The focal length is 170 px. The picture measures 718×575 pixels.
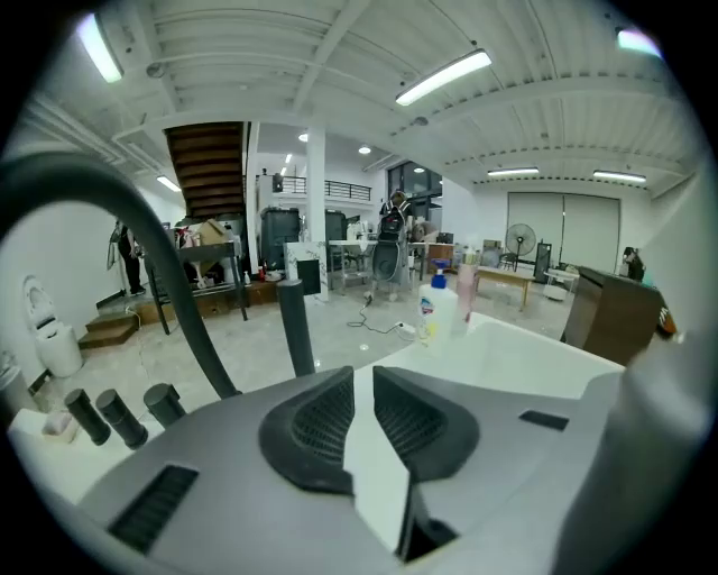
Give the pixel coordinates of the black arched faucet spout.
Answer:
(168, 261)

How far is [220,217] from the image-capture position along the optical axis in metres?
2.33

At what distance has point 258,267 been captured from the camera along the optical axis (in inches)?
83.90

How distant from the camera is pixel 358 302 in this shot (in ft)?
7.29

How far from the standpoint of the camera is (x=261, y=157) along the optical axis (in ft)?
17.42

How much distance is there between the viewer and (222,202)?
107.33 inches

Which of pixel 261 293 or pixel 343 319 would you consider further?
pixel 261 293

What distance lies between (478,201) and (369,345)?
19.598 feet

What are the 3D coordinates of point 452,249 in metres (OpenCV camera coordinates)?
(2.355, -0.933, 3.927)

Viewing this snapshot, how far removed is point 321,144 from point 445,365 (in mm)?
2903

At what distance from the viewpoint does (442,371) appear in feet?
1.09

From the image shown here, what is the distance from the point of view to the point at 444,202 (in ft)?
17.77

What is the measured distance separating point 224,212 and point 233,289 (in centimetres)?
263.8

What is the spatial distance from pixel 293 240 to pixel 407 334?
2.01m

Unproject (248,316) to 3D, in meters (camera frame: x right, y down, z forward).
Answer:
(-1.298, 0.345, 1.749)

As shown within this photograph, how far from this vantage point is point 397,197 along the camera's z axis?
6.242 ft

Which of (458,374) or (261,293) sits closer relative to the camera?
(458,374)

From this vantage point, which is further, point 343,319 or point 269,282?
point 269,282
